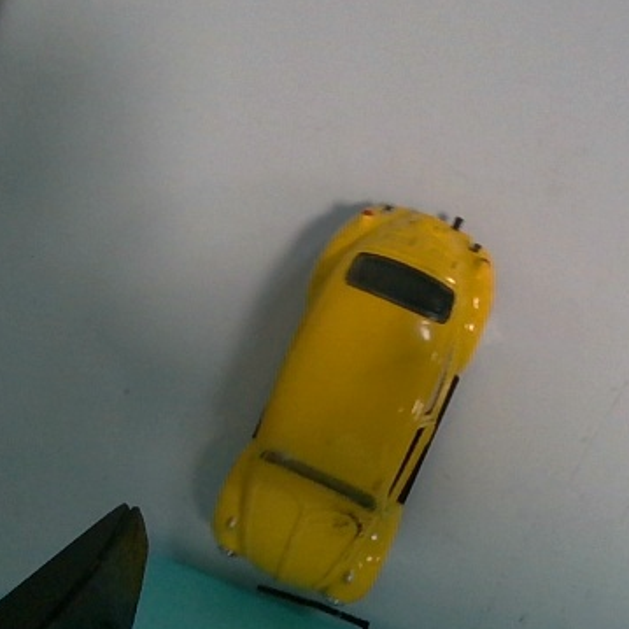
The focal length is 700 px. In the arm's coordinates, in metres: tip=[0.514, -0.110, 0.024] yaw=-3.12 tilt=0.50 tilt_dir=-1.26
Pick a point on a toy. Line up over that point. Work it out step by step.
Toy: at (312, 498)
Where the gripper would land: (428, 442)
Offset right in the picture ≈ -0.027 m
Offset up in the picture ≈ -0.015 m
Picture right, in the arm's axes = (cos(yaw), sin(yaw)) = (cos(-3.12), sin(-3.12)) = (-1.000, -0.022)
Picture up, in the arm's axes = (-sin(yaw), cos(yaw)) = (0.022, -1.000)
Move = offset right × picture right + offset up × picture up = -0.027 × (-1.000, -0.022) + (-0.015) × (0.022, -1.000) = (0.027, 0.016) m
New position = tip + move = (0.514, -0.110) + (0.027, 0.016) = (0.541, -0.094) m
Distance to move = √(0.027² + 0.016²) = 0.031 m
Lined up to begin with (within 0.02 m)? 0.031 ≥ 0.02, so no
